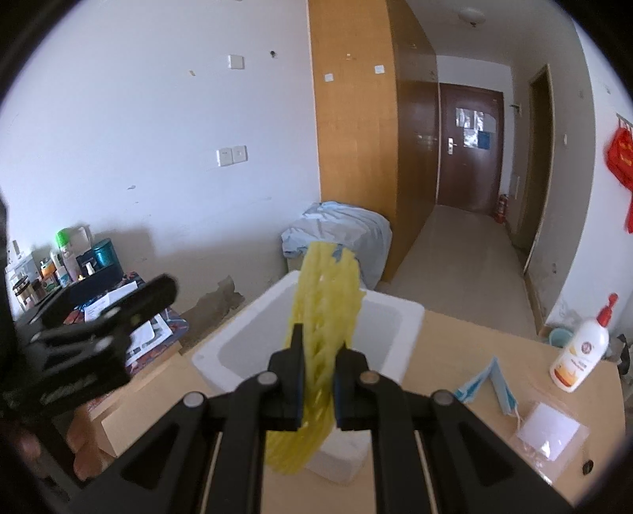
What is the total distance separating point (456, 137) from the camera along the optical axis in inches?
110.27

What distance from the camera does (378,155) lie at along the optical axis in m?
1.39

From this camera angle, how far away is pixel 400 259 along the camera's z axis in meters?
1.97

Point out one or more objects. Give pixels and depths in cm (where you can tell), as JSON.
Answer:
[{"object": "blue face mask", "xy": [500, 385], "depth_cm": 25.7}, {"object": "yellow foam net", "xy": [324, 308]}, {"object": "white pump bottle", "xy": [579, 352]}, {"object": "clear plastic bag", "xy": [546, 433]}]

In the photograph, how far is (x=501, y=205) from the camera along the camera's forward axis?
2724mm

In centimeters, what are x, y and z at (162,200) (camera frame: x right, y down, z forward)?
(-64.1, -28.4, 82.3)

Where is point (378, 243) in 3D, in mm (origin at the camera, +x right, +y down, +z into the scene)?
(374, -157, 1451)

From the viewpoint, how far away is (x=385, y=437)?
52 mm

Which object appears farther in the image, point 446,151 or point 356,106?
point 446,151

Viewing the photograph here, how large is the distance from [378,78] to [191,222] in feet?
4.44

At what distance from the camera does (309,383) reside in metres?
0.09

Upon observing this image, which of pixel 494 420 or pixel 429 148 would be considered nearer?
pixel 494 420

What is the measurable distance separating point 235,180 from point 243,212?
181 millimetres

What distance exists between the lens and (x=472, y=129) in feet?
8.52

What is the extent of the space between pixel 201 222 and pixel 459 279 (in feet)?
6.29

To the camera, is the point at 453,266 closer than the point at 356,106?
No

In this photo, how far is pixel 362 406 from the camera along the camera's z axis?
0.07 metres

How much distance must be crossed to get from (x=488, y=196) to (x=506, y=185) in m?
0.37
